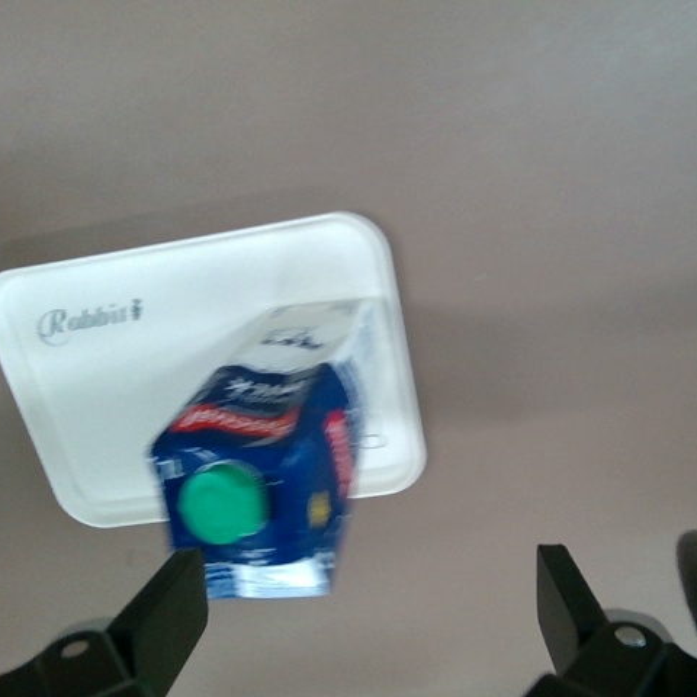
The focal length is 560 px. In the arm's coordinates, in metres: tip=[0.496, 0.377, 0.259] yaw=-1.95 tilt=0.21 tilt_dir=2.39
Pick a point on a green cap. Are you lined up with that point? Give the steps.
Green cap: at (222, 500)
Where the gripper would land: (417, 323)
Error right in the picture ≈ -0.063 m
Error up in the picture ≈ -0.011 m
Picture right, in the arm's axes = (cos(yaw), sin(yaw)) = (cos(-1.95), sin(-1.95)) = (-0.370, -0.929)
Picture up, in the arm's axes = (-sin(yaw), cos(yaw)) = (0.929, -0.370)
Move = error right · picture right + error up · picture up = -0.063 · (-0.370, -0.929) + (-0.011) · (0.929, -0.370) = (0.013, 0.063) m
Goal = tip + move = (0.496, 0.377) + (0.013, 0.063) = (0.509, 0.440) m
Distance to move = √(0.013² + 0.063²) = 0.064 m
Lined up (within 0.02 m)? 0.064 ≥ 0.02, so no
